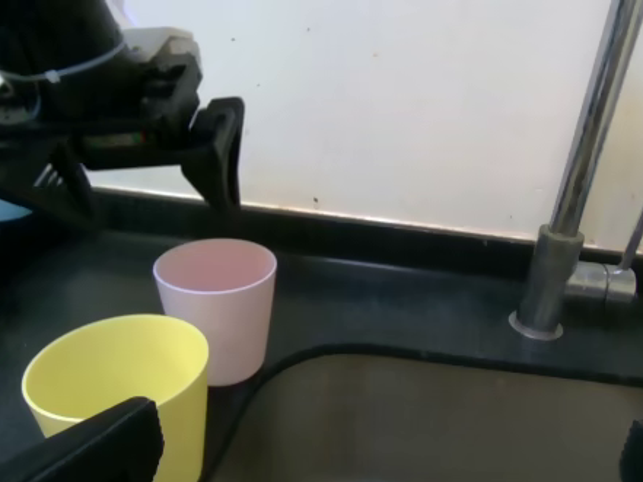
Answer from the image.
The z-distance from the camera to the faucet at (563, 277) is 0.400 m.
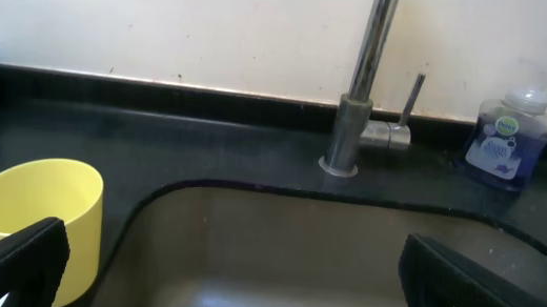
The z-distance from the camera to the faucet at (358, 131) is 0.401 m.
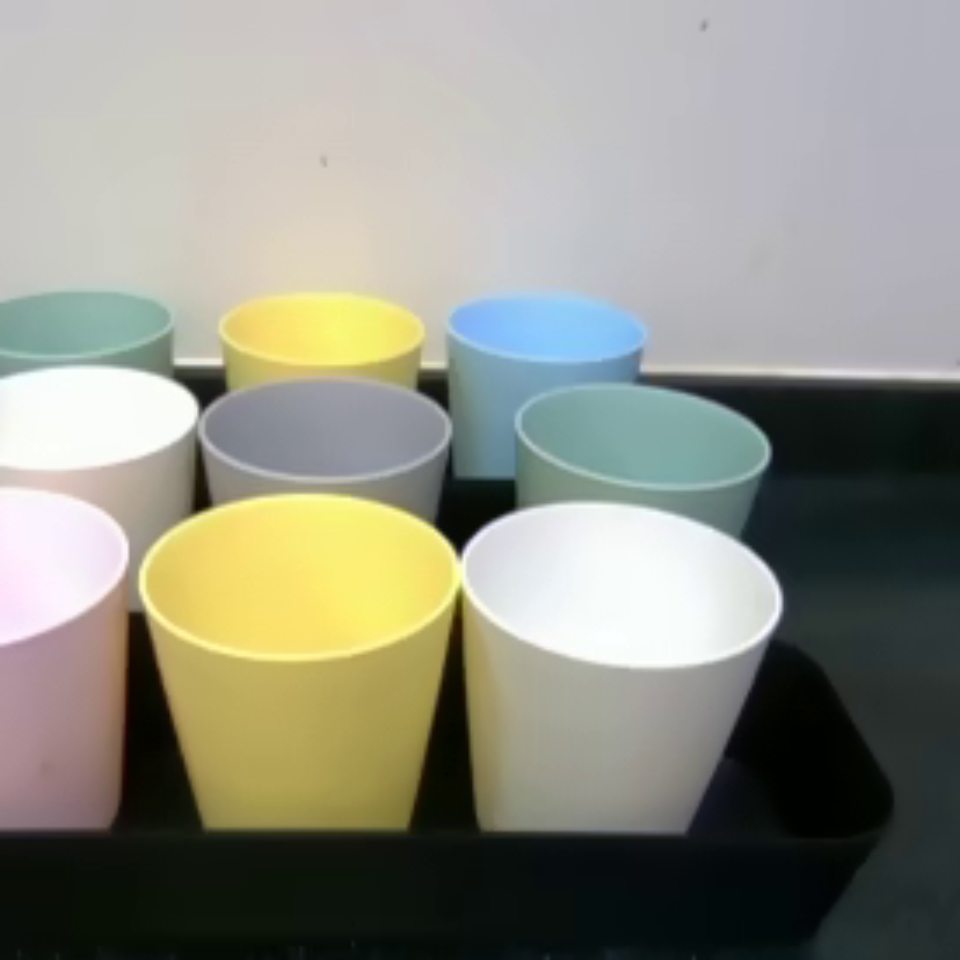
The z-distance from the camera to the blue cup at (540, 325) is 0.439 m.
